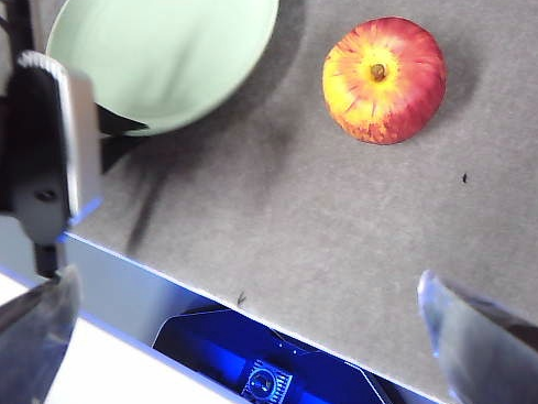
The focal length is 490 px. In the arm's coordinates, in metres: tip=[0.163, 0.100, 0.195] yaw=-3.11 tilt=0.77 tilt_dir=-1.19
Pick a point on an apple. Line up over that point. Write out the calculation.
Apple: at (385, 82)
Spot straight below the gripper: (347, 332)
Gap right in the image ≈ 0.037 m
Gap up in the image ≈ 0.129 m
Image right, in the arm's axes = (cos(yaw), sin(yaw)) = (cos(-3.11), sin(-3.11)) = (-1.000, -0.032)
Image up, in the arm's axes = (-sin(yaw), cos(yaw)) = (0.032, -1.000)
Move = gap right × image right + gap up × image up = 0.037 × (-1.000, -0.032) + 0.129 × (0.032, -1.000) = (-0.033, -0.130) m
Goal = tip + move = (0.163, 0.100) + (-0.033, -0.130) = (0.130, -0.030) m
Distance to move = √((-0.033)² + (-0.130)²) = 0.134 m
Lined up to begin with (within 0.02 m)? 0.134 ≥ 0.02, so no
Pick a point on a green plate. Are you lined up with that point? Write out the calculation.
Green plate: at (168, 21)
Spot straight below the gripper: (347, 332)
Gap right in the image ≈ -0.135 m
Gap up in the image ≈ 0.253 m
Image right, in the arm's axes = (cos(yaw), sin(yaw)) = (cos(-3.11), sin(-3.11)) = (-1.000, -0.032)
Image up, in the arm's axes = (-sin(yaw), cos(yaw)) = (0.032, -1.000)
Move = gap right × image right + gap up × image up = -0.135 × (-1.000, -0.032) + 0.253 × (0.032, -1.000) = (0.143, -0.249) m
Goal = tip + move = (0.163, 0.100) + (0.143, -0.249) = (0.306, -0.149) m
Distance to move = √(0.143² + (-0.249)²) = 0.287 m
Lined up (within 0.02 m)? 0.287 ≥ 0.02, so no
